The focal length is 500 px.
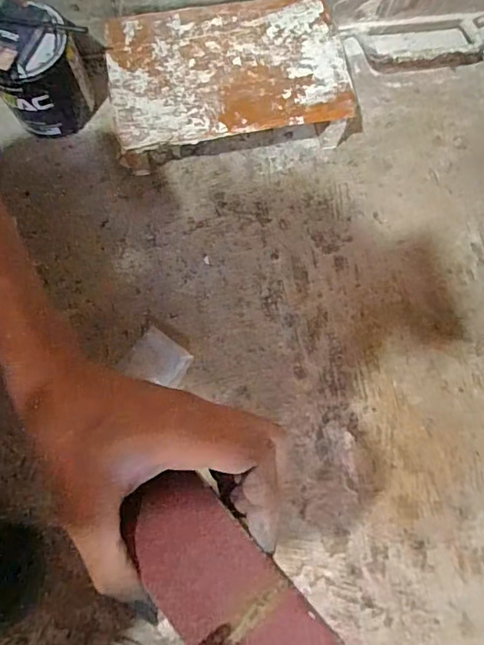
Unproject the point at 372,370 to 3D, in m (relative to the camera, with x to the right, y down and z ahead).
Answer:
(0.144, 0.050, 0.588)

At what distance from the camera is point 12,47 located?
19.14 inches

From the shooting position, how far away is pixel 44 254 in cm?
60.5

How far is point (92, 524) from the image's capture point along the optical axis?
23.5 cm

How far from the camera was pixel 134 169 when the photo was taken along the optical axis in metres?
0.620

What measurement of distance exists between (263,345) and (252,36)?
0.365 metres

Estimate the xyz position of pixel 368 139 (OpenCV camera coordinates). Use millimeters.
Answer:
(164, -239, 638)

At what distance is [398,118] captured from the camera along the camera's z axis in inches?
25.45

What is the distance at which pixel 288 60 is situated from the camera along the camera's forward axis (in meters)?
0.552

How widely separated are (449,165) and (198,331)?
37.9cm

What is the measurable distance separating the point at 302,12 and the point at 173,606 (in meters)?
0.599

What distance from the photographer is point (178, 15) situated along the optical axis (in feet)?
1.831

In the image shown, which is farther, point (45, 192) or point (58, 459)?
point (45, 192)

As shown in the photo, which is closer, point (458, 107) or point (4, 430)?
point (4, 430)

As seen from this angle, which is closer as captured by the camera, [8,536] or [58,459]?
[58,459]

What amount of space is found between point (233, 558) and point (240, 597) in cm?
1.5

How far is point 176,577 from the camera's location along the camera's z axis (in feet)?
0.786

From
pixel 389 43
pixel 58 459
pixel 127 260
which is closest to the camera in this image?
pixel 58 459

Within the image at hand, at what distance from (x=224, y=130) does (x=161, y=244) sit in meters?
0.159

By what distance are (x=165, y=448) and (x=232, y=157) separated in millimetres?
477

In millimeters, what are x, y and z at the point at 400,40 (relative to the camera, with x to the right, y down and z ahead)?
(222, -394, 668)

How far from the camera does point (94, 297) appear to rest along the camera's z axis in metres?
0.593

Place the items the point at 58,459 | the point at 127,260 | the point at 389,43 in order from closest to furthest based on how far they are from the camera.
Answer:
the point at 58,459 < the point at 127,260 < the point at 389,43
